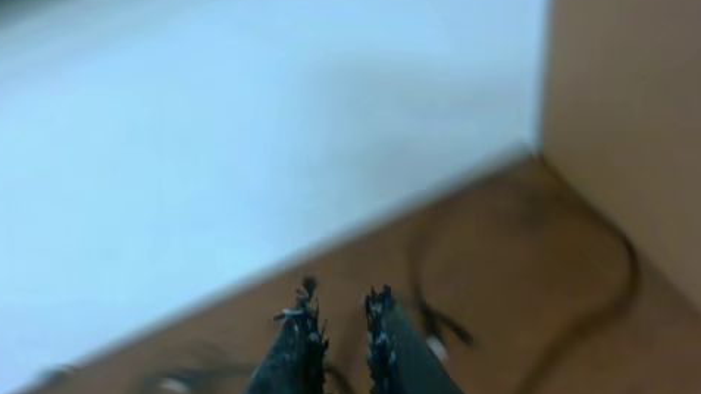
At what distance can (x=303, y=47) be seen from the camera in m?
0.414

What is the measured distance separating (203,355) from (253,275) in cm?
10.8

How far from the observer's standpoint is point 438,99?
526 millimetres

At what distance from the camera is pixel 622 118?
45.3cm

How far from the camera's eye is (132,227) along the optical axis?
473 millimetres

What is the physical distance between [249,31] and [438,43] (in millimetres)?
194

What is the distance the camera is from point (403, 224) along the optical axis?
0.610 m

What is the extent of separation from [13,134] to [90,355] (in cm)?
33.0

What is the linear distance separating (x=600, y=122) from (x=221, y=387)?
0.486 metres

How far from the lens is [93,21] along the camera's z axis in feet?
1.085

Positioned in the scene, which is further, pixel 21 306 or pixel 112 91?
pixel 21 306

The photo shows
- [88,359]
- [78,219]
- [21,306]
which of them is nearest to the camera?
[78,219]

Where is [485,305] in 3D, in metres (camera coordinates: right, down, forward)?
(0.145, 0.116, 0.528)

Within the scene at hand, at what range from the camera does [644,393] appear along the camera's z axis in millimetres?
452

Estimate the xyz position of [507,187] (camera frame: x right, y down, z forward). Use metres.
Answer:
(0.199, -0.013, 0.614)

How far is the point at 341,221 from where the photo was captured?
604mm

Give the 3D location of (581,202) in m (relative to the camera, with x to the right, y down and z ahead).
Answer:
(0.275, 0.005, 0.582)

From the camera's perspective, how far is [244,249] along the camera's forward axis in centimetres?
56.6

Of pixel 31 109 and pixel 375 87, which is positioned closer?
pixel 31 109

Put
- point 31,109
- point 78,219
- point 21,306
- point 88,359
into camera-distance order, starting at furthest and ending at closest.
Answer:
1. point 88,359
2. point 21,306
3. point 78,219
4. point 31,109

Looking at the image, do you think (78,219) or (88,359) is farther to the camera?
(88,359)

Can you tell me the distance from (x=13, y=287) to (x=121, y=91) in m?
0.248

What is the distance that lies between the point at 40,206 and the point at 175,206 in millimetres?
119
